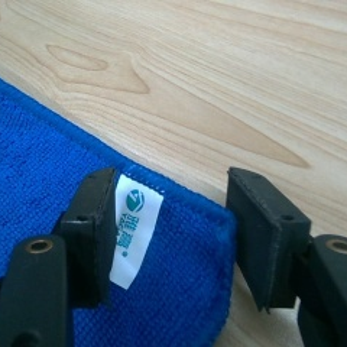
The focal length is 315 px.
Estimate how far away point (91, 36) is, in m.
0.159
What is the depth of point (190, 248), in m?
0.084
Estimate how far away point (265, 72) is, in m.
0.139
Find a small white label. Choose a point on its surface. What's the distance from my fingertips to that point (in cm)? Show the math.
Where the fingertips would meet: pixel (170, 191), depth ≈ 11.2 cm
Small white label: pixel (132, 231), depth ≈ 8.9 cm
Ahead = object depth − fingertip depth = 8.9 − 11.2 = -2.3 cm
Right of the fingertips ≈ -1.3 cm
Down from the fingertips ≈ 1.0 cm
Distance = √(ahead² + right² + down²) = √((-2.3)² + (-1.3)² + 1.0²) = 2.8 cm
